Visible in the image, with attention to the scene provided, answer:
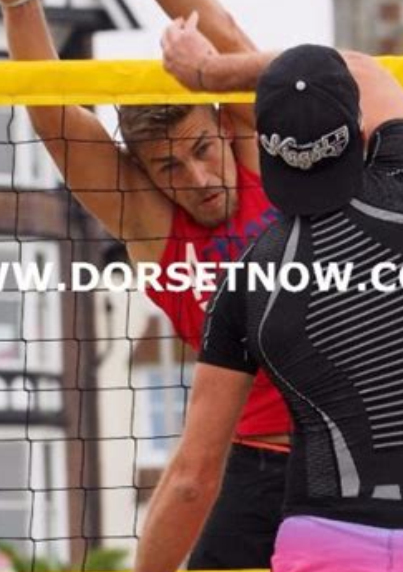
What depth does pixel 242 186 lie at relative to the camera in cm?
1328

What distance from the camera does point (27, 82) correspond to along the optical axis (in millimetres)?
14277

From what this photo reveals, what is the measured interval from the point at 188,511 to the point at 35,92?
3.48 m

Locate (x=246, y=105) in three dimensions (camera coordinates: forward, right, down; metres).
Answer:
(13.94, 0.11, -0.46)

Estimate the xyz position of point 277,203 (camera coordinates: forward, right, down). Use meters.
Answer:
(10.87, 0.15, -0.16)

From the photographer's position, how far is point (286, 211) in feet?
35.6

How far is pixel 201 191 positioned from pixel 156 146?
29 centimetres

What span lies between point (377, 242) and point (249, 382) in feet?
1.49

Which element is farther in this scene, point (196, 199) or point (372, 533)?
point (196, 199)

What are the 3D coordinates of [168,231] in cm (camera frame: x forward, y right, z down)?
(1353, -8, -14)

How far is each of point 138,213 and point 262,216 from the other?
63 cm

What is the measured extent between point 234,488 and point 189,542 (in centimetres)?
196

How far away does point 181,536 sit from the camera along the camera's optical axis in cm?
1102

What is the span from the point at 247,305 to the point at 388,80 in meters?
0.88

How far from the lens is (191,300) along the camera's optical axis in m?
13.3

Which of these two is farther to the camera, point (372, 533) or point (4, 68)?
point (4, 68)

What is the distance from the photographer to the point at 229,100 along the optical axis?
14.0 meters

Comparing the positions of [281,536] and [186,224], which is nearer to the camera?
[281,536]

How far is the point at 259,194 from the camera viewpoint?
13227mm

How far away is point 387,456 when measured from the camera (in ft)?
34.4

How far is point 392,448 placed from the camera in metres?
10.5
